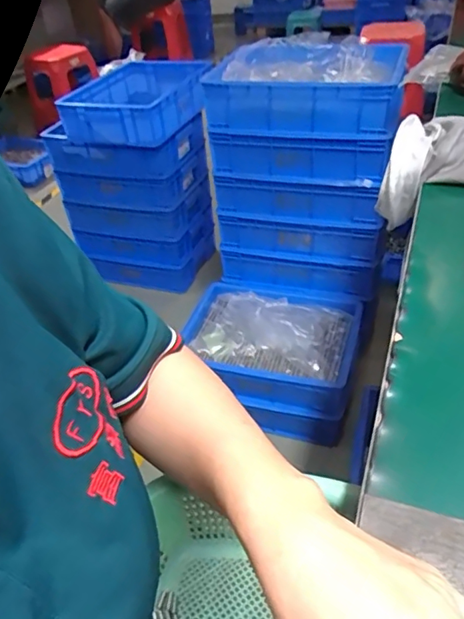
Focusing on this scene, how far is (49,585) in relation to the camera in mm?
223

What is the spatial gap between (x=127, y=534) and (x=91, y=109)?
1191 mm

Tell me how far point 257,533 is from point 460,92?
774mm

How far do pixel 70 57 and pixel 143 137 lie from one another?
1306 millimetres

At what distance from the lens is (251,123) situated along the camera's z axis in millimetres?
1050

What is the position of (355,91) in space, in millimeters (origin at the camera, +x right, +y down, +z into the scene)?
(224, -393, 952)

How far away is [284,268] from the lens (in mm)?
1273

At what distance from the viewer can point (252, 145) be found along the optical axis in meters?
1.09

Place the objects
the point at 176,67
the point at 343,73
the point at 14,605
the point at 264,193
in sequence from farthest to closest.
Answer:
the point at 176,67
the point at 264,193
the point at 343,73
the point at 14,605

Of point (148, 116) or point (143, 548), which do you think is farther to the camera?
point (148, 116)

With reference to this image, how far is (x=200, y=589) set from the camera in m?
0.41

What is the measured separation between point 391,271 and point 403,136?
0.91 m

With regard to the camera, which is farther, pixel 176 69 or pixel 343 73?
pixel 176 69

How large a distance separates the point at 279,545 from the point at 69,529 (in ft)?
0.31

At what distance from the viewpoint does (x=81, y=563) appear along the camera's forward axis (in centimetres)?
23.5

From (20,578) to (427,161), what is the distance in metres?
0.55

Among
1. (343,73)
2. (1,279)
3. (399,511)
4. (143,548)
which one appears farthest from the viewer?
(343,73)

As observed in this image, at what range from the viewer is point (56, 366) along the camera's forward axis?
0.800 ft

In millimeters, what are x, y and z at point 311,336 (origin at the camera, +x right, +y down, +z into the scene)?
(177, 61, 1156)

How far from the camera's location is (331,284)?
1249mm

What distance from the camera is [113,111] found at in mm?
1244

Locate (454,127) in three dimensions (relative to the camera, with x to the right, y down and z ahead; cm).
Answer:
(26.0, -21.2, 61.5)

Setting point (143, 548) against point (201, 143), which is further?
point (201, 143)
